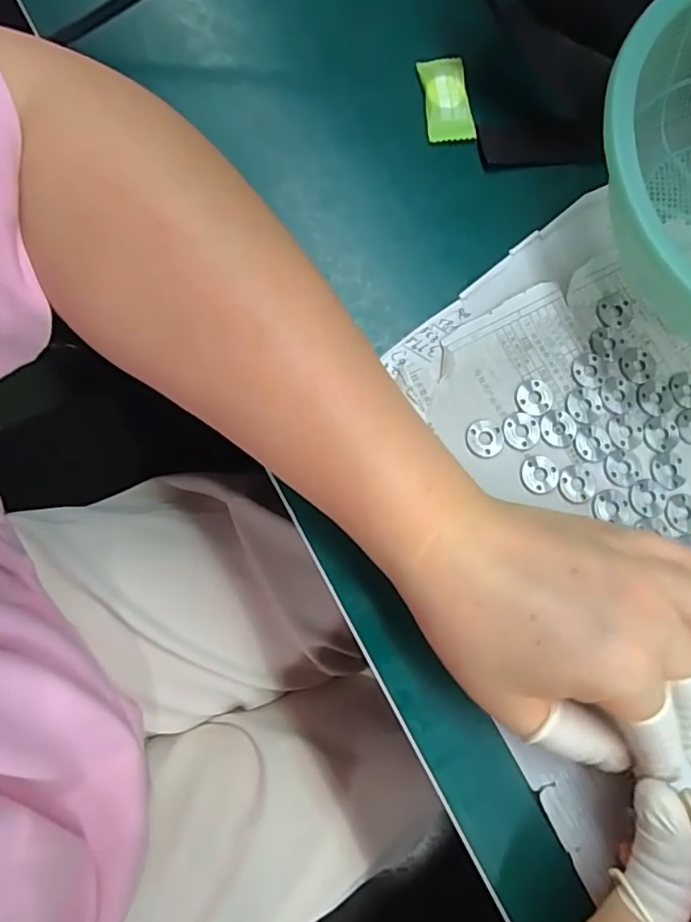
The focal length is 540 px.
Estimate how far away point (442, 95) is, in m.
0.271
